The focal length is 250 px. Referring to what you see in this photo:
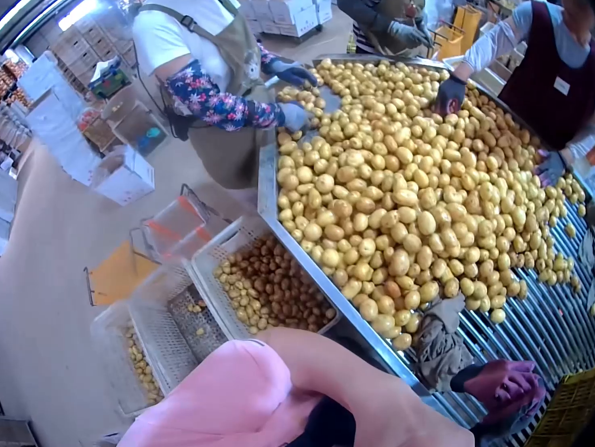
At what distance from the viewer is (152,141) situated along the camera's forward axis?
1.884m

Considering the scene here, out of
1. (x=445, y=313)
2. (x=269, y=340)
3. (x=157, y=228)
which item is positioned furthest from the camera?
(x=157, y=228)

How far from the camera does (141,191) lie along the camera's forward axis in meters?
1.798

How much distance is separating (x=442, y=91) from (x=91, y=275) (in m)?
1.606

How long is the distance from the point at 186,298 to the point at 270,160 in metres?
0.846

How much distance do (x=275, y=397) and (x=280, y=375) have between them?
1.04 inches

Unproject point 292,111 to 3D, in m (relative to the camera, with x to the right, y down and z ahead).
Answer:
(-0.009, -0.331, 0.691)

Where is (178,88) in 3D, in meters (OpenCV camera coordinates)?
(-0.269, -0.312, 0.468)

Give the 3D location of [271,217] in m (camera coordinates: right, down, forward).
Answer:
(-0.067, -0.015, 0.643)

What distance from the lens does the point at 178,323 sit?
3.501 ft

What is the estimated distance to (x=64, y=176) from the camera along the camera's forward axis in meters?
1.700

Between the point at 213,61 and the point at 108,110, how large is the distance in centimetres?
190.5

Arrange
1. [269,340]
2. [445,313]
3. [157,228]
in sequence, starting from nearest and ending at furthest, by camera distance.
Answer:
[269,340] < [445,313] < [157,228]

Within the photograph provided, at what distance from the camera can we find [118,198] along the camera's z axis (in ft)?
5.756

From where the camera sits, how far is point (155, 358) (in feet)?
2.526

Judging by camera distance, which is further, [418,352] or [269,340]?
[418,352]

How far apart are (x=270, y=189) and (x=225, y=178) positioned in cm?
32.5

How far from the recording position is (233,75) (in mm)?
556

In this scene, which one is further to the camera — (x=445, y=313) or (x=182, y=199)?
(x=182, y=199)

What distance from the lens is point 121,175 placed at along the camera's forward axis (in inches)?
60.26

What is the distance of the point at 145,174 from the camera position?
5.658 ft

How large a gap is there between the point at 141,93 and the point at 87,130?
0.639 m
